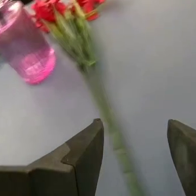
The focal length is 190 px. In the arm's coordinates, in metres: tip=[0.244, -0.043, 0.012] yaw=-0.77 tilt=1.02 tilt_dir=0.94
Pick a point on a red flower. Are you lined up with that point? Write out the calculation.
Red flower: at (72, 7)
Spot straight below the gripper: (142, 146)
Gap right in the picture: about -0.082 m
Gap up in the picture: about 0.203 m
Picture right, in the arm's axes = (cos(yaw), sin(yaw)) = (cos(-0.77), sin(-0.77)) = (0.718, -0.696)
Picture up, in the arm's axes = (-sin(yaw), cos(yaw)) = (0.696, 0.718)
Move = gap right * picture right + gap up * picture up = -0.082 * (0.718, -0.696) + 0.203 * (0.696, 0.718) = (0.082, 0.203) m
New position = tip + move = (0.244, -0.043) + (0.082, 0.203) = (0.326, 0.160) m
Length of the move = sqrt(0.082^2 + 0.203^2) = 0.219 m
Lined up (within 0.02 m)? 0.219 >= 0.02, so no
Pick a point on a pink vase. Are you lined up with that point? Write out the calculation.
Pink vase: at (20, 44)
Spot straight below the gripper: (142, 146)
Gap right in the picture: about -0.109 m
Gap up in the picture: about 0.098 m
Picture right, in the arm's axes = (cos(yaw), sin(yaw)) = (cos(-0.77), sin(-0.77)) = (0.718, -0.696)
Picture up, in the arm's axes = (-sin(yaw), cos(yaw)) = (0.696, 0.718)
Move = gap right * picture right + gap up * picture up = -0.109 * (0.718, -0.696) + 0.098 * (0.696, 0.718) = (-0.010, 0.146) m
New position = tip + move = (0.244, -0.043) + (-0.010, 0.146) = (0.234, 0.103) m
Length of the move = sqrt((-0.010)^2 + 0.146^2) = 0.146 m
Lined up (within 0.02 m)? 0.146 >= 0.02, so no
